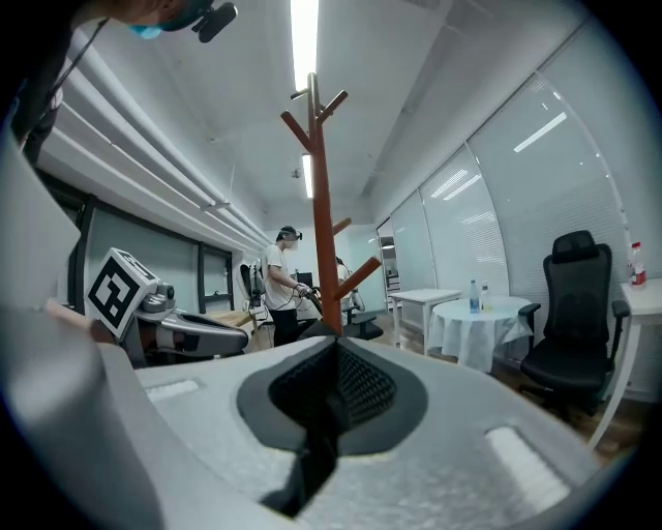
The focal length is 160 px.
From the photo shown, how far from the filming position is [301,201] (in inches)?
168.76

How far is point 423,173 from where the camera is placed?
6.897 ft

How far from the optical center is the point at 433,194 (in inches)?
78.18

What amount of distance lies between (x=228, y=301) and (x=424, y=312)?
339.0cm

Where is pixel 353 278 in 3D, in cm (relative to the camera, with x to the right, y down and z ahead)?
(3.0, 2.6, 23.4)

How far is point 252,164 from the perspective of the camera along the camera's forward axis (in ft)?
8.383

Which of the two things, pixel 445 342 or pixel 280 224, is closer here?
pixel 445 342

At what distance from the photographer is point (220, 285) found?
2646 mm

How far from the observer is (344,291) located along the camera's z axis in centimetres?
24.4

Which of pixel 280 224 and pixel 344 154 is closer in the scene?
pixel 344 154

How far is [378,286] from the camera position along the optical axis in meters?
4.256

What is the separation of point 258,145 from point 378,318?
4.507 metres

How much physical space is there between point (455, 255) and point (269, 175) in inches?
144.82

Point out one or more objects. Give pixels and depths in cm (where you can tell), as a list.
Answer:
- clothing (279, 273)
- coat rack (323, 208): 27.4 cm

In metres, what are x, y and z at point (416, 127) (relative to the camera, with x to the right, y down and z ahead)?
(1.379, -2.229, 1.955)

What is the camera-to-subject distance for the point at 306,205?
14.356ft

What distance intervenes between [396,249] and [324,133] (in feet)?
8.877

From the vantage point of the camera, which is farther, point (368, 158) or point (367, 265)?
point (368, 158)
